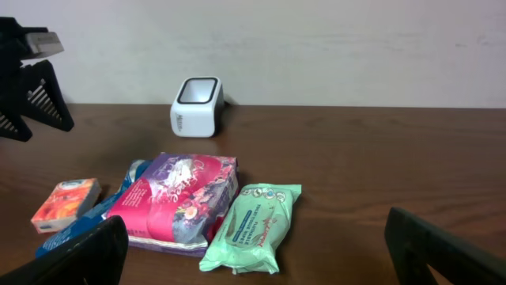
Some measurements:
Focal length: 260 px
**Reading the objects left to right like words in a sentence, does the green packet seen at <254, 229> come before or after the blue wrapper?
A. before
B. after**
B

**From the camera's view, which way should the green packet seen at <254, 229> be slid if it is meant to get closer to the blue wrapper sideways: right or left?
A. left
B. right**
A

